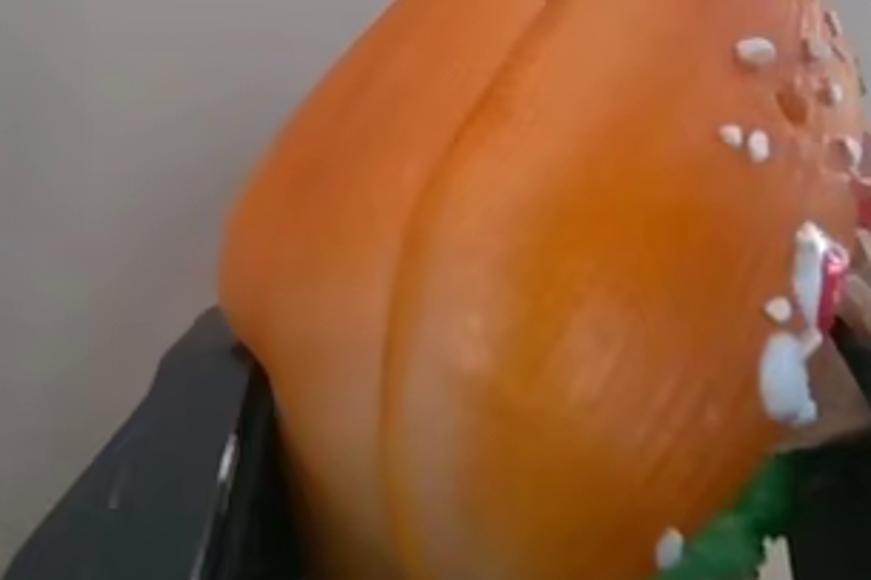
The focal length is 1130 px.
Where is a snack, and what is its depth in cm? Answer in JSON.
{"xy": [541, 267], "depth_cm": 6.4}
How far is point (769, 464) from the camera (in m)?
0.069
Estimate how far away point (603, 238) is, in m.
0.064
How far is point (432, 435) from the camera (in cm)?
6.5
